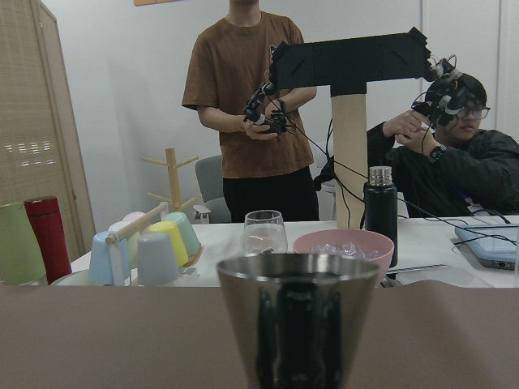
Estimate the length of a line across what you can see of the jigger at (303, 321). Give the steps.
Physical size ≈ 7.6 cm
Endpoints: (231, 321), (363, 321)
Size in pixels = 363 - 231 = 132 px
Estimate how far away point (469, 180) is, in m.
1.20
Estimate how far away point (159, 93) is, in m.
2.47
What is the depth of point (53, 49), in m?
1.79
